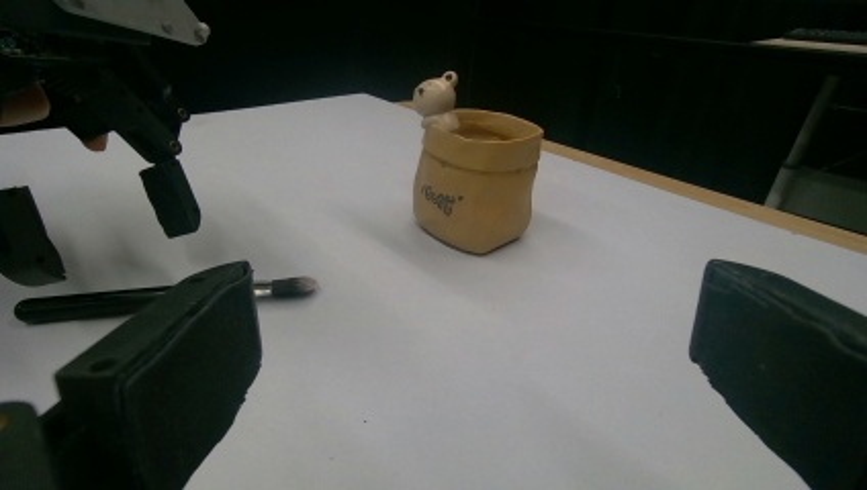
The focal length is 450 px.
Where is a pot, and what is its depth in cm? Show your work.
Location: (477, 184)
Opposite edges: (417, 173), (531, 189)
Span in the image = √((531 - 417)² + (189 - 173)²) = 115 px
True span ≈ 7.6 cm
Depth = focal length · true span / span in the image = 450 · 7.6 / 115 = 29.7 cm
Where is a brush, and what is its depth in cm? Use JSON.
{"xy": [95, 305], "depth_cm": 22.4}
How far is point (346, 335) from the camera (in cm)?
22.5
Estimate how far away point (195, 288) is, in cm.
7.5
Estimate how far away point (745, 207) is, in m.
0.423
